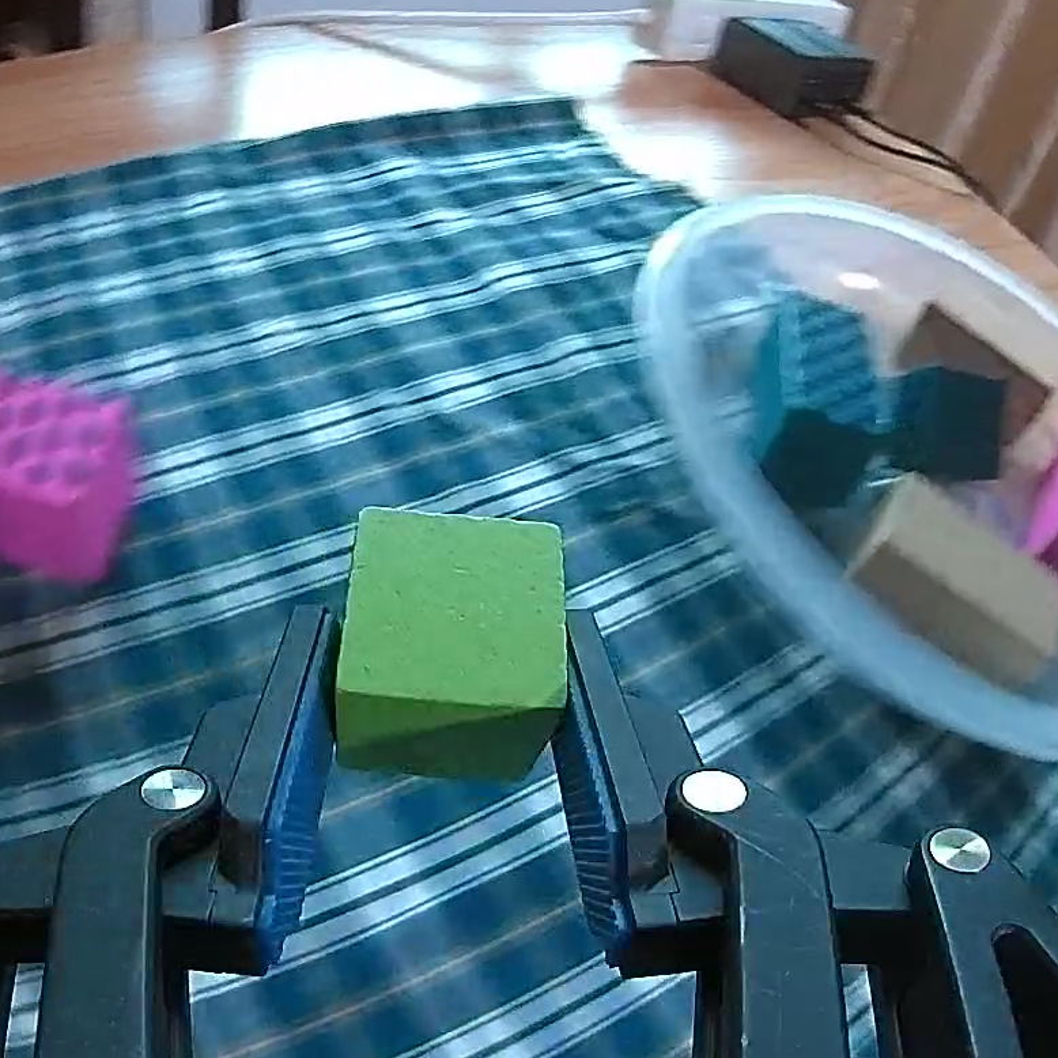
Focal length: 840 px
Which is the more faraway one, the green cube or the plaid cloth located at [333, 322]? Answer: The plaid cloth.
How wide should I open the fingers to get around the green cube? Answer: About 29 millimeters.
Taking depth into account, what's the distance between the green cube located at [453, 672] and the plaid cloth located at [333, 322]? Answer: About 165 millimeters, straight-line.
